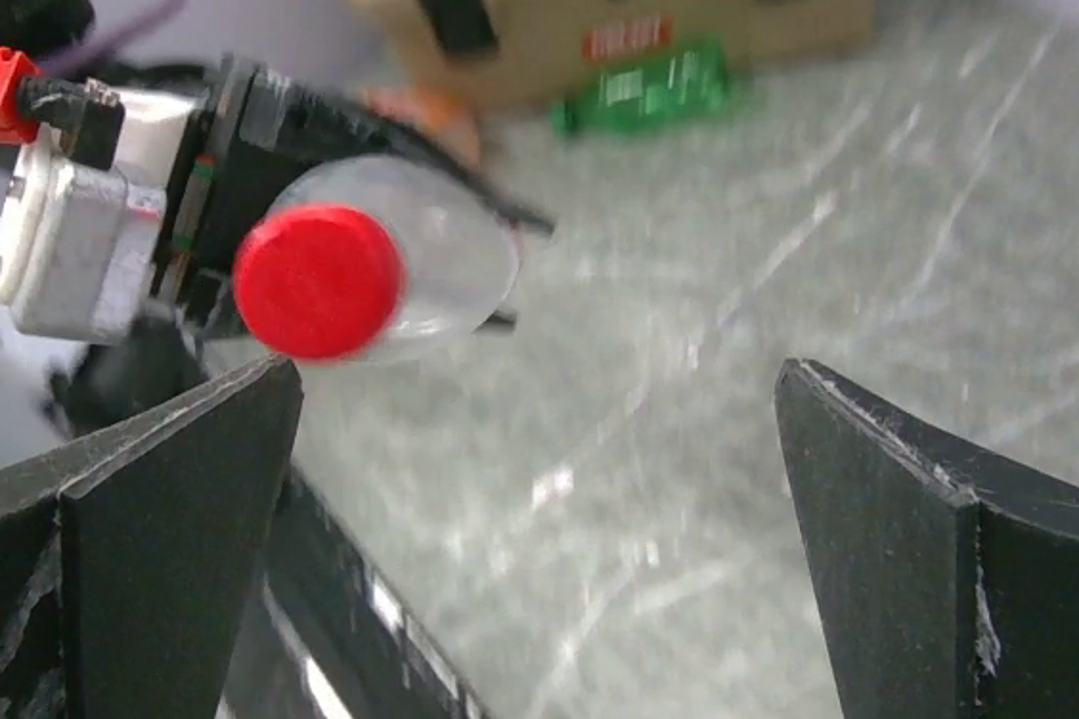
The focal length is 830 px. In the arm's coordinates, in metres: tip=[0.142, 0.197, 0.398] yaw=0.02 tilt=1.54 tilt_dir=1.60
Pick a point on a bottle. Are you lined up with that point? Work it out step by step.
Bottle: at (377, 261)
Spot straight below the gripper: below the image
Error right in the image ≈ -0.042 m
Error up in the image ≈ 0.043 m
Image right, in the arm's axes = (cos(yaw), sin(yaw)) = (cos(0.02), sin(0.02)) = (1.000, 0.020)
Image up, in the arm's axes = (-sin(yaw), cos(yaw)) = (-0.020, 1.000)
Move = error right × image right + error up × image up = -0.042 × (1.000, 0.020) + 0.043 × (-0.020, 1.000) = (-0.043, 0.042) m
Goal = tip + move = (0.142, 0.197) + (-0.043, 0.042) = (0.099, 0.239) m
Distance to move = √((-0.043)² + 0.042²) = 0.060 m
Lined up (within 0.02 m)? 0.060 ≥ 0.02, so no
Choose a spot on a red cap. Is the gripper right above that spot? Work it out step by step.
Red cap: at (314, 261)
Spot straight below the gripper: below the image
Error right in the image ≈ -0.055 m
Error up in the image ≈ 0.040 m
Image right, in the arm's axes = (cos(yaw), sin(yaw)) = (cos(0.02), sin(0.02)) = (1.000, 0.020)
Image up, in the arm's axes = (-sin(yaw), cos(yaw)) = (-0.020, 1.000)
Move = error right × image right + error up × image up = -0.055 × (1.000, 0.020) + 0.040 × (-0.020, 1.000) = (-0.056, 0.039) m
Goal = tip + move = (0.142, 0.197) + (-0.056, 0.039) = (0.086, 0.236) m
Distance to move = √((-0.056)² + 0.039²) = 0.068 m
Lined up (within 0.02 m)? 0.068 ≥ 0.02, so no
